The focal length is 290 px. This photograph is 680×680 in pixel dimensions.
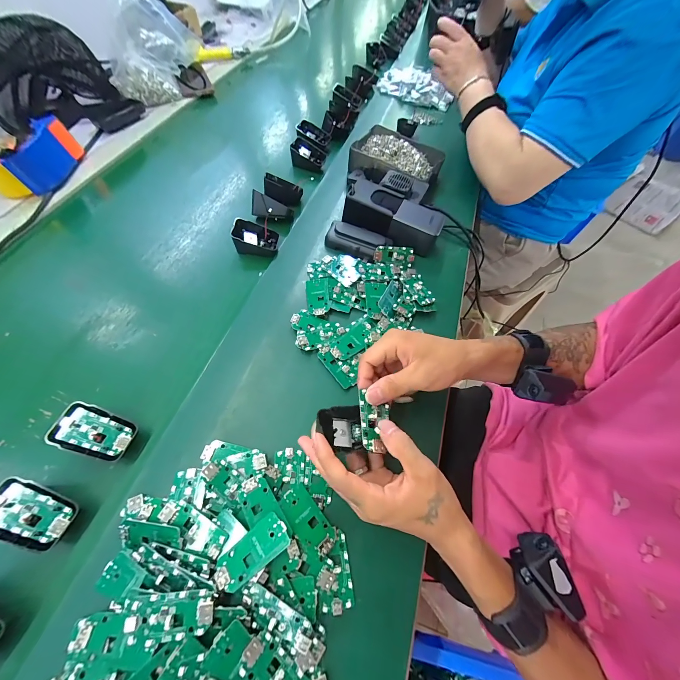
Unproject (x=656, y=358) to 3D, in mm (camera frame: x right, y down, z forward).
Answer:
(272, 16, 248)

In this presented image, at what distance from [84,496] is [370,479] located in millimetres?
299

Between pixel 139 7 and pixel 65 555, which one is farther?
pixel 139 7

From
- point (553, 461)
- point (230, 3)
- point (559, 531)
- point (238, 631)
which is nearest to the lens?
point (238, 631)

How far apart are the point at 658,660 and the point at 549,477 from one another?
5.89 inches

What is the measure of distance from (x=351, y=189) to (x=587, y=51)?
386 millimetres

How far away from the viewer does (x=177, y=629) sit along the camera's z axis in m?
0.227

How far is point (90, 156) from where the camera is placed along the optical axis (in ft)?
1.880

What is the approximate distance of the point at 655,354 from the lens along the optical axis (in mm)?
249

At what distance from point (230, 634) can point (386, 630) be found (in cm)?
13.3

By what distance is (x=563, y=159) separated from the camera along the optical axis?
46.8cm

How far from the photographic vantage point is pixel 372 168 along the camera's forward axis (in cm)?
54.2

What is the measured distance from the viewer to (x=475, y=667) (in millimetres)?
415

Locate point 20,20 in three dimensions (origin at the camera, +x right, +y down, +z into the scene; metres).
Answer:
(-0.578, -0.577, 0.523)

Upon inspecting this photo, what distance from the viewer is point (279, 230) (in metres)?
0.499

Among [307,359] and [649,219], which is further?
[649,219]

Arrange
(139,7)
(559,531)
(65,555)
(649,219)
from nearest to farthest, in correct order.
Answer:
(65,555)
(559,531)
(139,7)
(649,219)

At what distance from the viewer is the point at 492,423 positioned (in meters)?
0.415

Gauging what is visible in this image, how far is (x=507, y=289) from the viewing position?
2.553 ft

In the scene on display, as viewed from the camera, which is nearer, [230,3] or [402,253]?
[402,253]

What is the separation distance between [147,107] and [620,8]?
35.33 inches

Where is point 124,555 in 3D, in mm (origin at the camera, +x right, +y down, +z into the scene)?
(-187, 188, 252)

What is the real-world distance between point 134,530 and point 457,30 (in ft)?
2.847
